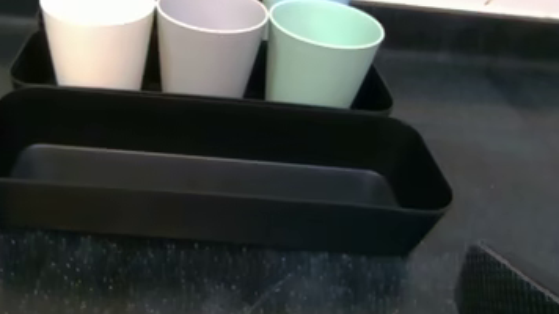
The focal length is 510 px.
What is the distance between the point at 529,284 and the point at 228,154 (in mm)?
263

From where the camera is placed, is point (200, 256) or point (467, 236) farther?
point (467, 236)

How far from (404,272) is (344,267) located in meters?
0.033

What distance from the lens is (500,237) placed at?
34.2 centimetres

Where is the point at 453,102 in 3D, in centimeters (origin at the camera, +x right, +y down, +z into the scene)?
(14.6, -4.8, 46.4)

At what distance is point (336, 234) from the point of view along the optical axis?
0.945 feet

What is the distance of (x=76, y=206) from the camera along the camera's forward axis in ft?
0.833

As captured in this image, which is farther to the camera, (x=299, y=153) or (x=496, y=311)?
(x=299, y=153)

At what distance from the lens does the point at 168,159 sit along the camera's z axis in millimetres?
332

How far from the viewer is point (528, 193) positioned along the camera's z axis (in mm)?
384

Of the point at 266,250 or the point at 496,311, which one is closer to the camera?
the point at 496,311

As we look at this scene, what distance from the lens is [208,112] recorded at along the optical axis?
32.0 cm

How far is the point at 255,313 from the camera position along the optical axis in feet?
0.855

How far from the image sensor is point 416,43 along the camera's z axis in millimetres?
508

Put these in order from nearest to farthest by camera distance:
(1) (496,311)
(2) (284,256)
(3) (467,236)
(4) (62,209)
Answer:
1. (1) (496,311)
2. (4) (62,209)
3. (2) (284,256)
4. (3) (467,236)

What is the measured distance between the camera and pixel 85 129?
316mm

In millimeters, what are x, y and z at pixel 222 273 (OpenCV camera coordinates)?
(-31, 62, 275)

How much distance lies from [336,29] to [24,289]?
0.261 m

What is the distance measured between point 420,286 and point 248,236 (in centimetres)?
9.5

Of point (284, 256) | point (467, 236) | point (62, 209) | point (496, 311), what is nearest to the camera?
point (496, 311)

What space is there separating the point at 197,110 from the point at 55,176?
98 millimetres

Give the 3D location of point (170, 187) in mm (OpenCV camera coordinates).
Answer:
(-69, 19, 316)

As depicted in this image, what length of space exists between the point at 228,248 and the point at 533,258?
7.08 inches
